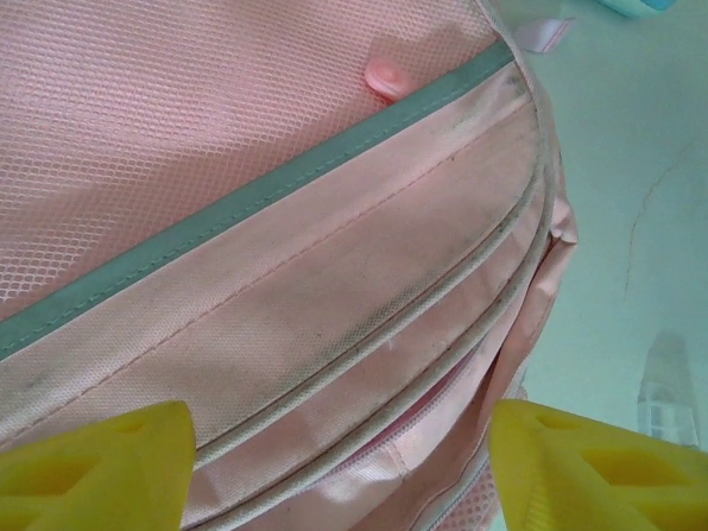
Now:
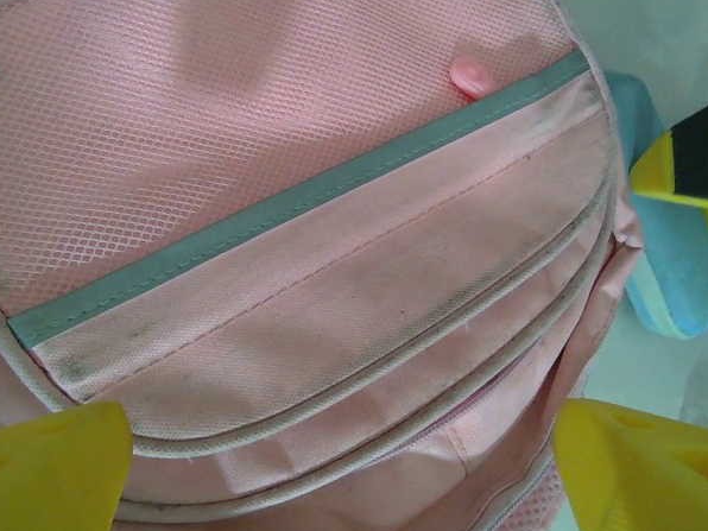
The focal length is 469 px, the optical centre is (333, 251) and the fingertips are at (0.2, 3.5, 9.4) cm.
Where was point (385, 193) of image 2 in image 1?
[298, 210]
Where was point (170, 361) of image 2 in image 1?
[72, 408]
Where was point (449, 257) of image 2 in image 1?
[369, 272]
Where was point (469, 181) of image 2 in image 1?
[390, 189]
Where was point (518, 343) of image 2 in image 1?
[453, 353]
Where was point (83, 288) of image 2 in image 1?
out of view
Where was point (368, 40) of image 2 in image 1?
[273, 49]
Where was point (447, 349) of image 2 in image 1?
[376, 367]
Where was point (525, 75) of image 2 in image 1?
[445, 71]
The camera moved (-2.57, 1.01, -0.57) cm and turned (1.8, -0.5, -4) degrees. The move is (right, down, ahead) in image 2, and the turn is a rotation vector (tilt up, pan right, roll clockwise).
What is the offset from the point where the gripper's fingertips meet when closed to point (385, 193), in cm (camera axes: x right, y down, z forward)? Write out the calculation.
Same point in image 1: (298, 210)
Lens distortion: small
Corrected for the turn = (298, 210) rotated by (-1.8, 0.5, 4) degrees = (305, 223)
Disparity in x = 305 - 385 = -80 px
Pixels from centre = 305 - 333 = -28 px
Depth = (focal length * move right - pixels from centre * move ahead) / disparity = (469 * (-2.57) - (-28) * (-0.57)) / (-80) = (-1205.33 - 15.96) / (-80) = -1221.29 / (-80) = 15.3 cm
Right of the camera = (x - centre x) * depth / focal length = (385 - 333) * 15.3 / 469 = 1.7 cm
Down from the camera = (y - centre y) * depth / focal length = (193 - 251) * 15.3 / 469 = -1.9 cm
From the fingertips = (right, down, depth) - fingertips = (1.7, -1.9, 15.3) - (0.2, 3.5, 9.4) = (1.5, -5.4, 5.9) cm
Would the fingertips close on that exact spot? no
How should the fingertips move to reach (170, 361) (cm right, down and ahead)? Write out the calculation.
Same point in image 1: (72, 408)
Lens distortion: small
Corrected for the turn = (72, 408) rotated by (-1.8, 0.5, 4) degrees = (64, 405)
Disparity in x = 64 - 170 = -106 px
Pixels from centre = 64 - 333 = -269 px
Depth = (focal length * move right - pixels from centre * move ahead) / disparity = (469 * (-2.57) - (-269) * (-0.57)) / (-106) = (-1205.33 - 153.33) / (-106) = -1358.66 / (-106) = 12.8 cm
Right of the camera = (x - centre x) * depth / focal length = (170 - 333) * 12.8 / 469 = -4.4 cm
Down from the camera = (y - centre y) * depth / focal length = (361 - 251) * 12.8 / 469 = 3.0 cm
From the fingertips = (right, down, depth) - fingertips = (-4.4, 3.0, 12.8) - (0.2, 3.5, 9.4) = (-4.6, -0.5, 3.4) cm
Would the fingertips close on that exact spot? no
